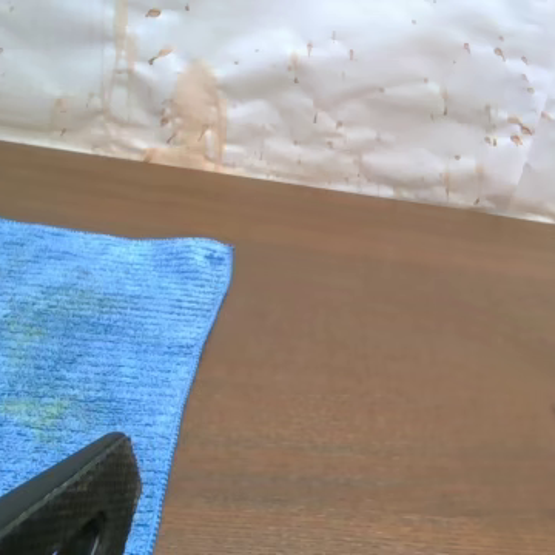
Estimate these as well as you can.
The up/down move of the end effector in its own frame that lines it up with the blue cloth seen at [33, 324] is 9.9 cm down.
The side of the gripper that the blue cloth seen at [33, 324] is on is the left.
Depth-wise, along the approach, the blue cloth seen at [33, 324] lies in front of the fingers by 19.6 cm.
